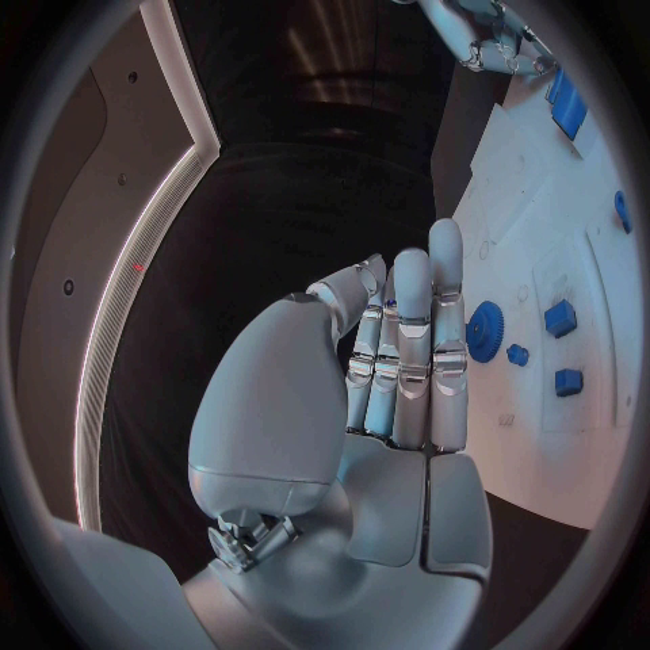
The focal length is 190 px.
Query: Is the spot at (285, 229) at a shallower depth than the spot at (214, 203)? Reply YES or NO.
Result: YES
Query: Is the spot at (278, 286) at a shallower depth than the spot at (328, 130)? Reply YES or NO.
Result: YES
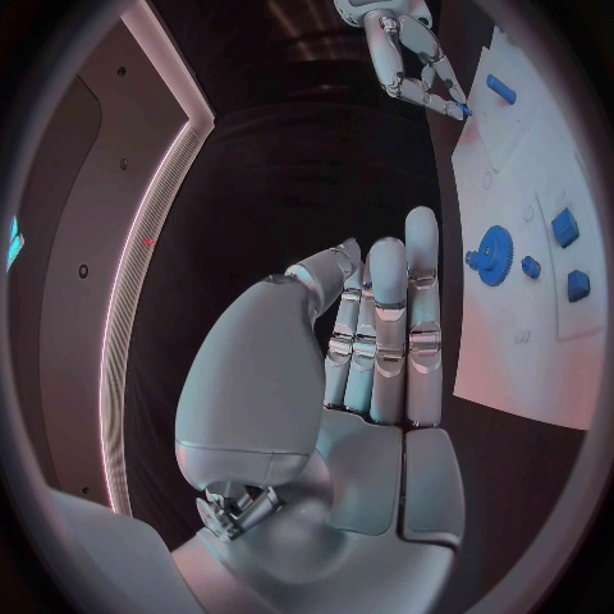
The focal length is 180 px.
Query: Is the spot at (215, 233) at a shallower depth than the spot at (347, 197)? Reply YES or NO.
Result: NO
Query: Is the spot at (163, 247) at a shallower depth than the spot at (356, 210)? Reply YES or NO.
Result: NO
